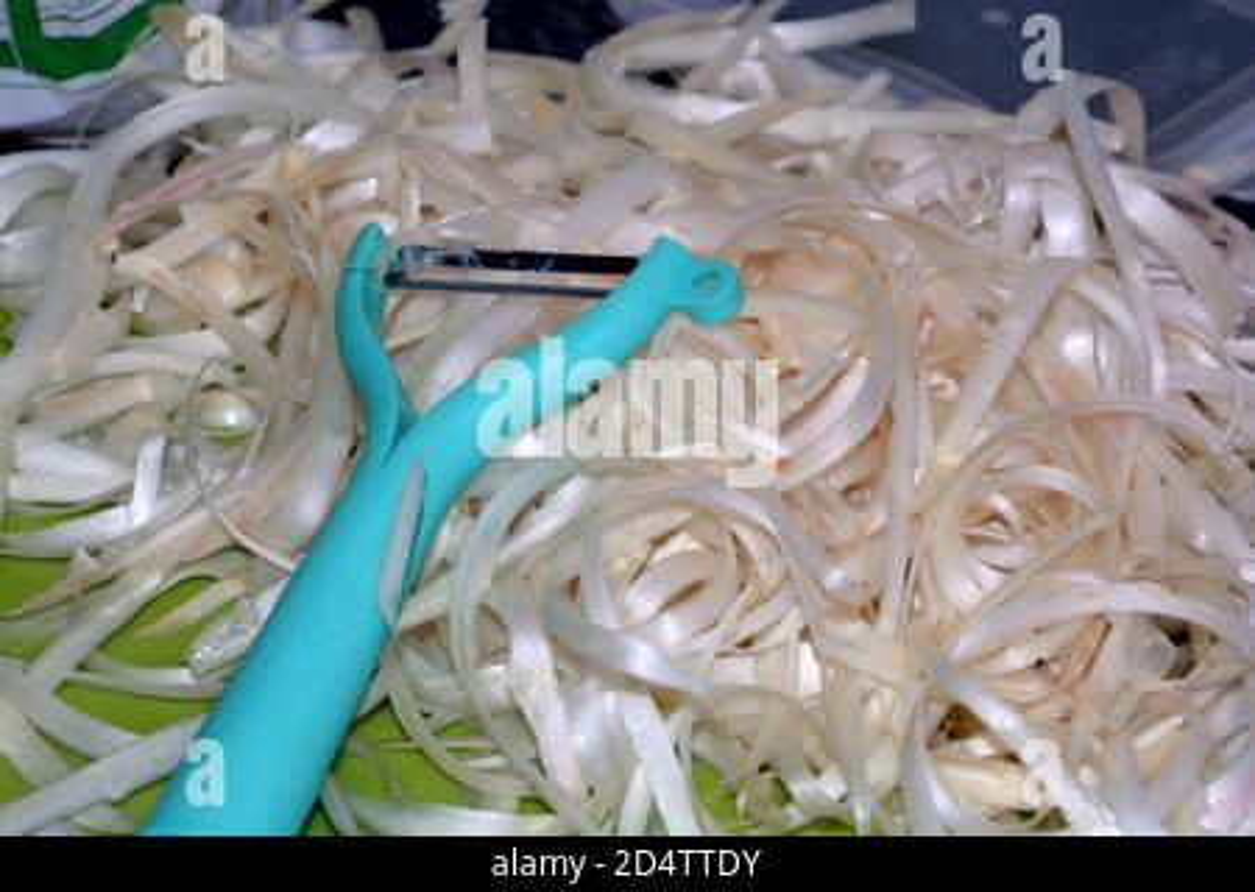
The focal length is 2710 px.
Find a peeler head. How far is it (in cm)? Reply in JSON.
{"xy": [570, 274], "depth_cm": 49.2}
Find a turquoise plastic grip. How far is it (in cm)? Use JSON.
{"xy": [358, 536], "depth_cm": 43.8}
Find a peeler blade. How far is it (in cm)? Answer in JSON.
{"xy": [503, 263], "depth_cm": 48.7}
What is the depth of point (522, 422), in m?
0.465
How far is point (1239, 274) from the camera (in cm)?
53.2
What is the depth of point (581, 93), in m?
0.564
